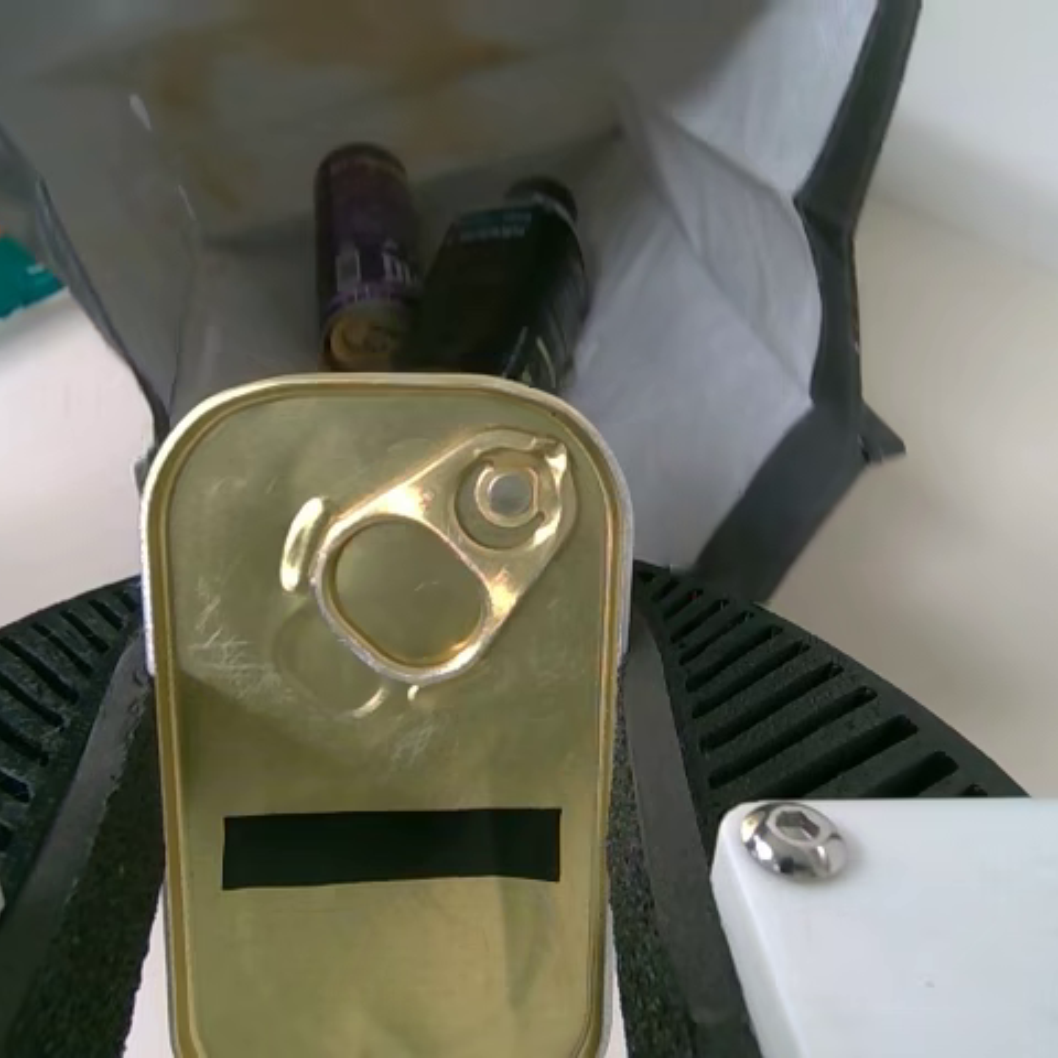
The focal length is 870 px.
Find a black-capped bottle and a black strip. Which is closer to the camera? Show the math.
Black-capped bottle: at (505, 303), depth ≈ 36.8 cm
Black strip: at (470, 843), depth ≈ 10.0 cm
Compare the depths: 10.0 < 36.8
Closer: black strip
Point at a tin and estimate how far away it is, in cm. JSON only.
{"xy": [386, 556], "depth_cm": 9.7}
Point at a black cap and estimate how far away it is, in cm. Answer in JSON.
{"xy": [538, 186], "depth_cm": 42.2}
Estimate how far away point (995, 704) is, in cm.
28.3
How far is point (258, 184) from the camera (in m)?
0.516
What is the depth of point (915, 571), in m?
0.319
